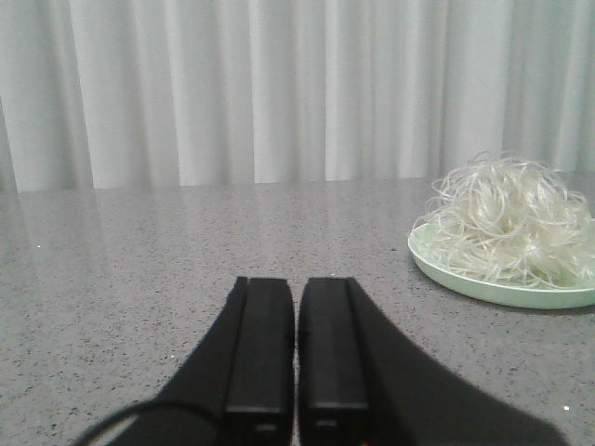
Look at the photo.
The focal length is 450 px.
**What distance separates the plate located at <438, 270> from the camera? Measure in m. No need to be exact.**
0.38 meters

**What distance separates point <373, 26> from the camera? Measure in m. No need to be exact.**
0.74 meters

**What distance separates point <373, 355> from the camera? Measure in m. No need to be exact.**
0.08 meters

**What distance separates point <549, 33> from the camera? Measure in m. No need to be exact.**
0.75 meters

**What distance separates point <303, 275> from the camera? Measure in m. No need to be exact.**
0.42 meters

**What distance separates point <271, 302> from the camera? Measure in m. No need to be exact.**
0.10 meters

